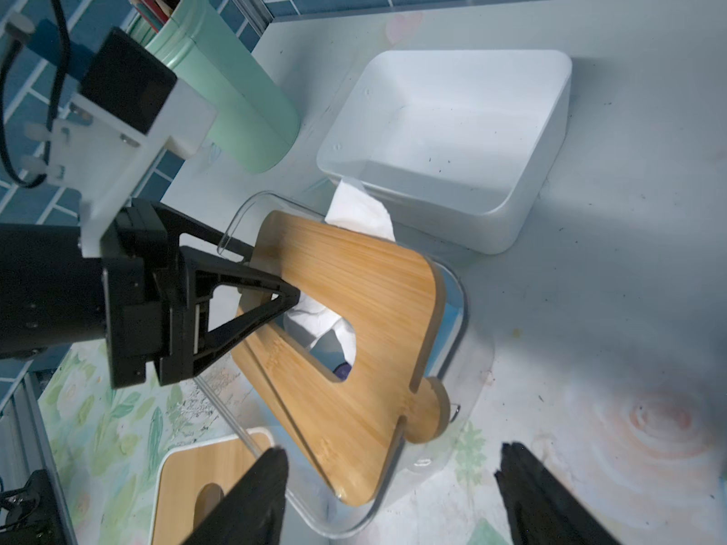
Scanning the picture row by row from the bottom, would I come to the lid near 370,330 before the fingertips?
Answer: no
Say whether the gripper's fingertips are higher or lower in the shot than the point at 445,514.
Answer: higher
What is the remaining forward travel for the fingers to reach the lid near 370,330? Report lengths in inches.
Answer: around 2 in
